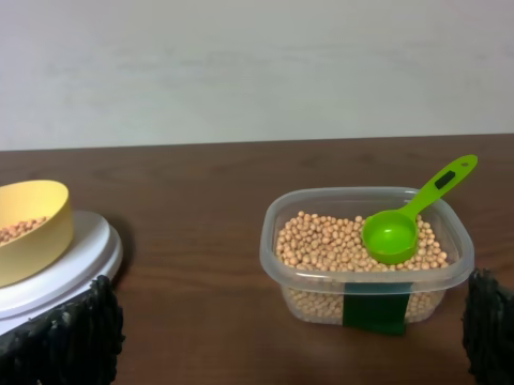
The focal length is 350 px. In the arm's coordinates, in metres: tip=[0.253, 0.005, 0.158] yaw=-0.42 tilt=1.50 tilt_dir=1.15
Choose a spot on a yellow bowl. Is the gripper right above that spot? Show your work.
Yellow bowl: at (24, 201)
Where the gripper would land: below the image
Gap right in the image: about -0.274 m
Gap up in the image: about 0.234 m
Image right, in the arm's axes = (cos(yaw), sin(yaw)) = (cos(-0.42), sin(-0.42)) = (0.913, -0.408)
Image up, in the arm's axes = (-sin(yaw), cos(yaw)) = (0.408, 0.913)
Move = gap right * image right + gap up * image up = -0.274 * (0.913, -0.408) + 0.234 * (0.408, 0.913) = (-0.155, 0.325) m
Target = tip + move = (0.253, 0.005) + (-0.155, 0.325) = (0.098, 0.330) m
Length of the move = sqrt((-0.155)^2 + 0.325^2) = 0.360 m
Lined up (within 0.02 m)? 0.360 >= 0.02, so no
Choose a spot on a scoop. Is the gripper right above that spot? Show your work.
Scoop: at (390, 229)
Where the gripper would land: below the image
Gap right in the image: about 0.079 m
Gap up in the image: about 0.172 m
Image right, in the arm's axes = (cos(yaw), sin(yaw)) = (cos(-0.42), sin(-0.42)) = (0.913, -0.408)
Image up, in the arm's axes = (-sin(yaw), cos(yaw)) = (0.408, 0.913)
Move = gap right * image right + gap up * image up = 0.079 * (0.913, -0.408) + 0.172 * (0.408, 0.913) = (0.142, 0.125) m
Target = tip + move = (0.253, 0.005) + (0.142, 0.125) = (0.395, 0.130) m
Length of the move = sqrt(0.142^2 + 0.125^2) = 0.189 m
Lined up (within 0.02 m)? 0.189 >= 0.02, so no
